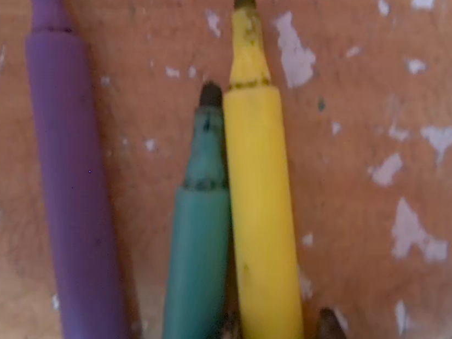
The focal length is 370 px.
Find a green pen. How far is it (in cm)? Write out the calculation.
Position in the image: (199, 247)
Endpoints: (169, 263), (227, 269)
Apparent span = sqrt((227 - 169)**2 + (269 - 263)**2) = 58 px
Actual span ~ 1.4 cm
Depth = focal length * actual span / apparent span = 370 * 1.4 / 58 = 8.9 cm
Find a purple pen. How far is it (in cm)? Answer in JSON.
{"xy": [74, 202], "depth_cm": 9.7}
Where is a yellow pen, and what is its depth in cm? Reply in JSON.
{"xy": [258, 202], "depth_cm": 8.6}
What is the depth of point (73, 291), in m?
0.095
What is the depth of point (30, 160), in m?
0.112
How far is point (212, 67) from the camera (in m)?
0.106
